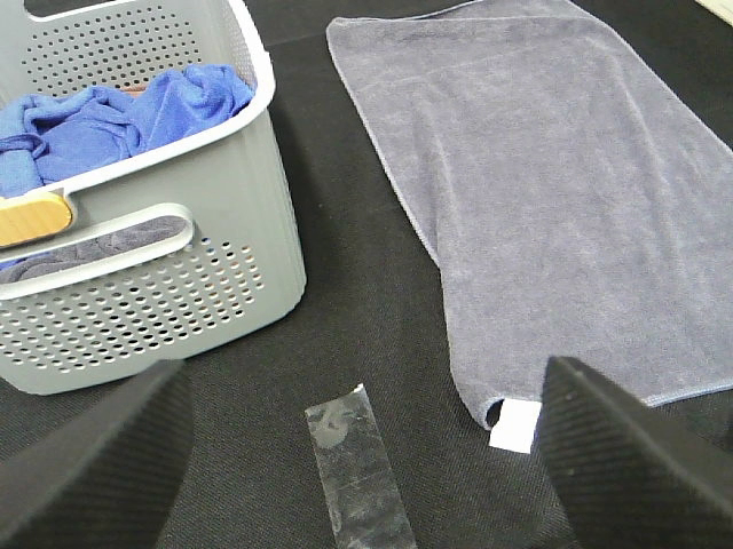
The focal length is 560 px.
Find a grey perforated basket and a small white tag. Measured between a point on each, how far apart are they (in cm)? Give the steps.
Grey perforated basket: at (87, 325), depth ≈ 36.1 cm
Small white tag: at (512, 434), depth ≈ 37.1 cm
Difference in the image plane ≈ 28.2 cm
Depth difference = 37.1 - 36.1 = 1.0 cm
Total distance = √(difference in the image plane² + depth difference²) = √(28.2² + 1.0²) = 28.2 cm
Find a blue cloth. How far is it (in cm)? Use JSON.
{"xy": [54, 137], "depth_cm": 50.2}
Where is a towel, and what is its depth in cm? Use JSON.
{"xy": [564, 189], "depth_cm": 51.3}
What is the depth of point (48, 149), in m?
0.495
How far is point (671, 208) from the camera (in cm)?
48.8
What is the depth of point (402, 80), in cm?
63.9
